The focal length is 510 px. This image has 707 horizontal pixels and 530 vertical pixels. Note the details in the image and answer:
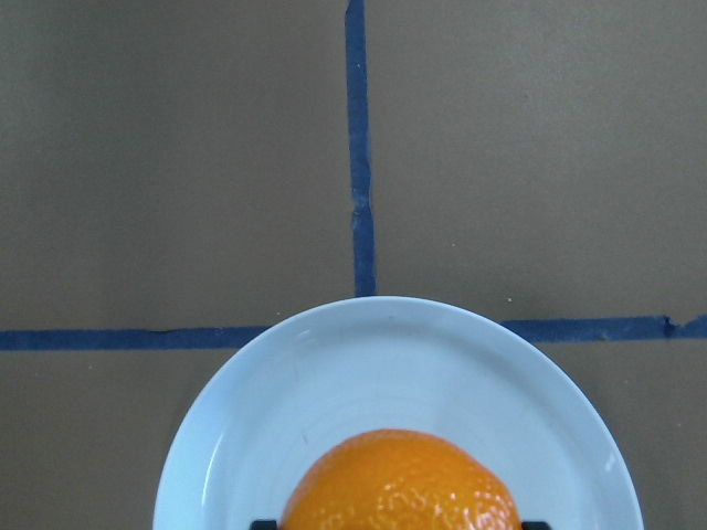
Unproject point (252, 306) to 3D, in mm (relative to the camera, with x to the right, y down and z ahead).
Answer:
(-48, 20, 240)

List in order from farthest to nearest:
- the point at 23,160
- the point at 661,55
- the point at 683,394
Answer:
the point at 23,160, the point at 661,55, the point at 683,394

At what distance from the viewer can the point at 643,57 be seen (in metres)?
0.236

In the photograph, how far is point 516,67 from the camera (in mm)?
243

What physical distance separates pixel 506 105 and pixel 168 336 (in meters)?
0.193

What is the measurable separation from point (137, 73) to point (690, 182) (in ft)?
0.897

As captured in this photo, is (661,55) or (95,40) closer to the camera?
(661,55)

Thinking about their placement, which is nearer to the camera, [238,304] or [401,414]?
[401,414]

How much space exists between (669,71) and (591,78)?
0.114ft

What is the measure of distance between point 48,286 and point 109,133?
0.084m

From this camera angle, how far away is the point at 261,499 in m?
0.221

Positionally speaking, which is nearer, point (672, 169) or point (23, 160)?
point (672, 169)

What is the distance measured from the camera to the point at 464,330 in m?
0.214

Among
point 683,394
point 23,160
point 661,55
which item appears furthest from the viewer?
point 23,160

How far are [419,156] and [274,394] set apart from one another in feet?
0.420

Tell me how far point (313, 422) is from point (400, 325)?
2.25 inches

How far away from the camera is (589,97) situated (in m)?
0.236

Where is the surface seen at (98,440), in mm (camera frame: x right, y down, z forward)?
(-120, 83, 238)

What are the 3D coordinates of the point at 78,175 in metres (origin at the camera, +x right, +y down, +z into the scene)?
(-0.142, -0.045, 0.262)

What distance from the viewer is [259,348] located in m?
0.217

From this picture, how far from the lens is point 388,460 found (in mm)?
150

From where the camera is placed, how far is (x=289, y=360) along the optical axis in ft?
0.727

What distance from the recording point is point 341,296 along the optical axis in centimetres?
23.5
